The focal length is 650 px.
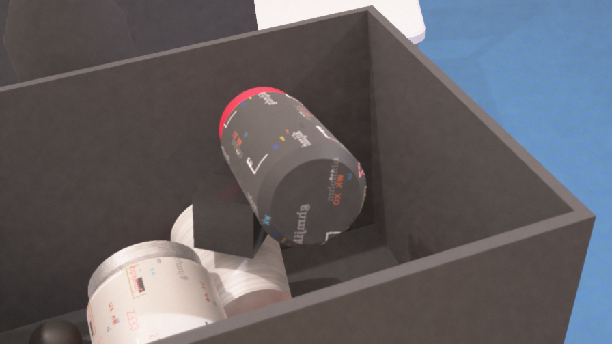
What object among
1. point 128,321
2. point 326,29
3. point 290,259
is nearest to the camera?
point 128,321

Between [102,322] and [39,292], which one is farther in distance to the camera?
[39,292]

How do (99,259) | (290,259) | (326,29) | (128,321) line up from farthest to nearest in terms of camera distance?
(290,259)
(99,259)
(326,29)
(128,321)

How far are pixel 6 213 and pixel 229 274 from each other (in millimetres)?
182

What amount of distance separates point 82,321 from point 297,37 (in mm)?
302

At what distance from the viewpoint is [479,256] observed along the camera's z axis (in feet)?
0.937

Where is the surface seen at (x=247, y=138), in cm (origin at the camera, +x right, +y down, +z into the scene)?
(-3.4, -1.9, 38.1)

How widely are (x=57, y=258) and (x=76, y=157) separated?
98mm

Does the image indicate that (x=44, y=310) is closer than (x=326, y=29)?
No

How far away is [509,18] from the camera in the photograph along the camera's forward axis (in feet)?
7.908

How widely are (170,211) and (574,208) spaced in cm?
33.4

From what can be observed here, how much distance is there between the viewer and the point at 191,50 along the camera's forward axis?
46.2 cm

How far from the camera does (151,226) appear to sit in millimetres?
540

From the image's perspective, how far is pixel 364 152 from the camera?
56.7 centimetres

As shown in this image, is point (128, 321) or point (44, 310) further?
point (44, 310)

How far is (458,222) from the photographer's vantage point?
1.406ft

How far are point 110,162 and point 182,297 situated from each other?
0.156m

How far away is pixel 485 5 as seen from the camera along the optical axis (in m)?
2.519

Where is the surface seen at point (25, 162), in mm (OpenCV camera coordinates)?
(-202, -7, 471)

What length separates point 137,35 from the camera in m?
0.806

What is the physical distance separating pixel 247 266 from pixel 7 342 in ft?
0.797

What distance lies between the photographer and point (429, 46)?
229.6 centimetres

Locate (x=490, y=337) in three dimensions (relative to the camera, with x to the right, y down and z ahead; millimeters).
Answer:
(92, 83, 325)
